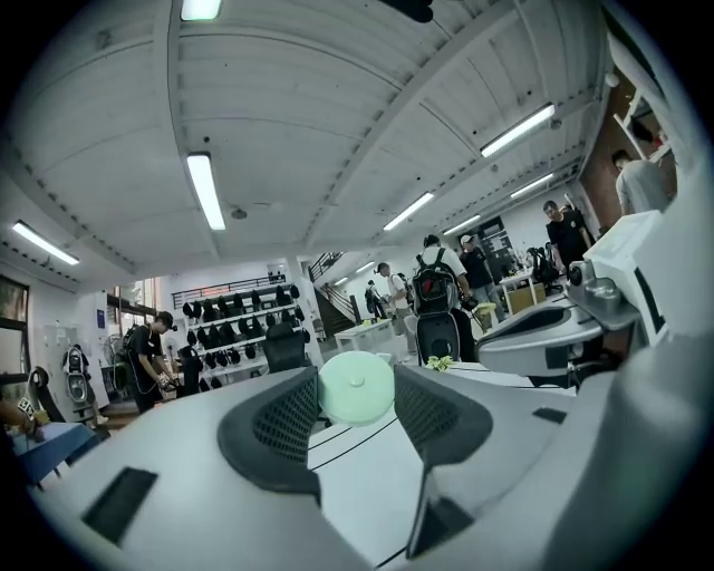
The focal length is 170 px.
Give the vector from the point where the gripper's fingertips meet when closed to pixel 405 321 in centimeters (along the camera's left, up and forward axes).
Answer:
(-63.0, -40.6, 196.4)

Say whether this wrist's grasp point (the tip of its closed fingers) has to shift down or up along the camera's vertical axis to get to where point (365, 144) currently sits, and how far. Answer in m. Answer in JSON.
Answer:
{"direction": "up", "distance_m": 1.715}

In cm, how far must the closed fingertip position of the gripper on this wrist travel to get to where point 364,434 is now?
40.8

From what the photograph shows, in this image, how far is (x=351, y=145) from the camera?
168.2cm

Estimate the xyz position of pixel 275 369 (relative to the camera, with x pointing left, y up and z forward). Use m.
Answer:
(0.908, -0.952, 1.691)

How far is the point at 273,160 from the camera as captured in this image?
5.113 feet

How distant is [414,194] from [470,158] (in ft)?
4.137

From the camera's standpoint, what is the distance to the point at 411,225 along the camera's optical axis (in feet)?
14.982

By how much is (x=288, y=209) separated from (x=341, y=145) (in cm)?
135.7

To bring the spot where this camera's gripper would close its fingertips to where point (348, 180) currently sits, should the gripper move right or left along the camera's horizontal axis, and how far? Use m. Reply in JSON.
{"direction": "left", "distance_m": 0.098}

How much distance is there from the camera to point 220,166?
4.342ft

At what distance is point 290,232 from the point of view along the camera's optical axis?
10.814 feet

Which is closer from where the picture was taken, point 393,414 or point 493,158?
point 393,414

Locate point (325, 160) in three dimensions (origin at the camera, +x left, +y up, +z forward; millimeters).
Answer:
(376, 1576, 1809)

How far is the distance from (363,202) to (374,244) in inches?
75.60

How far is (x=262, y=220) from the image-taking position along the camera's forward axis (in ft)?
8.483

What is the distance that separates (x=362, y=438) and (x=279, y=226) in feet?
11.008

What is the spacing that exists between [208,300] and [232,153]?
7.125 feet

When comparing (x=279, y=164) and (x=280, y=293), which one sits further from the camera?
(x=280, y=293)

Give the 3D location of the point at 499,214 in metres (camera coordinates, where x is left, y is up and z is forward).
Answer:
(-4.466, 2.215, 4.076)

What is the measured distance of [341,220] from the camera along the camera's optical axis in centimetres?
343.7

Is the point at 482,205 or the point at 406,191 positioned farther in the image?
the point at 482,205

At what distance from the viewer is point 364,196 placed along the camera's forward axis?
2821mm

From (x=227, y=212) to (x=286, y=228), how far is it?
3.853 ft

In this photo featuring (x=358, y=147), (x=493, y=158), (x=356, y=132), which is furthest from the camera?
(x=493, y=158)

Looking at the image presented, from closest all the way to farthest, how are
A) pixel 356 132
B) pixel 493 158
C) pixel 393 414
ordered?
pixel 393 414, pixel 356 132, pixel 493 158

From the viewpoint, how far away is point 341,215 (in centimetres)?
326.2
